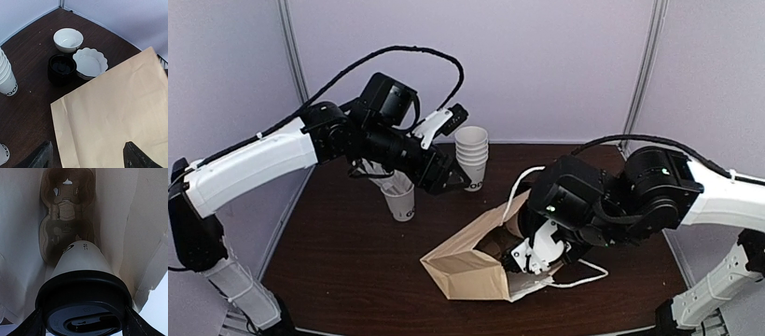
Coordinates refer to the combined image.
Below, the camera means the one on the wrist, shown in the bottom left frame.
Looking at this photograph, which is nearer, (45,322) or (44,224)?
(45,322)

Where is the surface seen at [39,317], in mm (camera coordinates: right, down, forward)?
(-34, 51, 78)

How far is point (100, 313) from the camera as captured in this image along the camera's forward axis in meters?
0.080

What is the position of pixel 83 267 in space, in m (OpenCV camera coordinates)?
(-0.001, 0.013, 0.099)

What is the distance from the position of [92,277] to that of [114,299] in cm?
2.3

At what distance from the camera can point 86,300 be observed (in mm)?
71

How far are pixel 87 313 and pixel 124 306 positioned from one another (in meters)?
0.033

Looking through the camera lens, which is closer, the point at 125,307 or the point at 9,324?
the point at 125,307

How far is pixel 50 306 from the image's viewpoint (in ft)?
0.249

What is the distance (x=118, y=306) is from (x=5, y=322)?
20.60 inches

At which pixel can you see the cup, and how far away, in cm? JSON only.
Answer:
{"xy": [81, 260], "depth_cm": 11.2}

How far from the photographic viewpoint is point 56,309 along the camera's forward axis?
0.241ft

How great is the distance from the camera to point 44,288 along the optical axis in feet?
0.266

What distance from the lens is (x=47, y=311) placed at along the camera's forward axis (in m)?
0.076

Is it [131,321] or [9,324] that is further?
[9,324]

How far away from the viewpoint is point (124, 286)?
86 mm

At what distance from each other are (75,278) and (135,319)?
0.177 feet

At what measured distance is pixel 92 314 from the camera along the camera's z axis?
0.265ft
